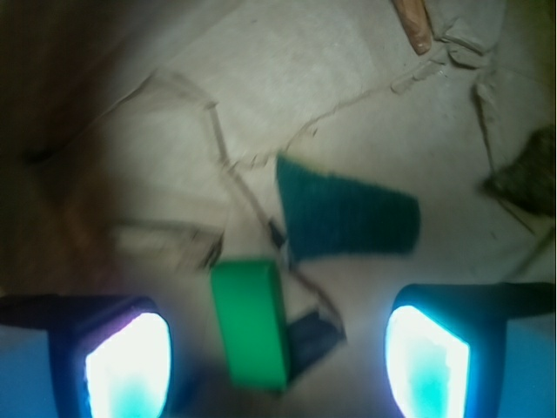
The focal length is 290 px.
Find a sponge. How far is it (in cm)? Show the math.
Pixel: (349, 218)
Endpoints: (283, 209), (416, 199)
Span in the image = sqrt((416 - 283)^2 + (209 - 199)^2) = 133 px
Physical span: about 4.8 cm
Depth = focal length * physical span / span in the image = 290 * 4.8 / 133 = 10.5 cm
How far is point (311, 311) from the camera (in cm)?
14.3
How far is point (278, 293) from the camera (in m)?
0.14
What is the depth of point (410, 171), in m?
0.12
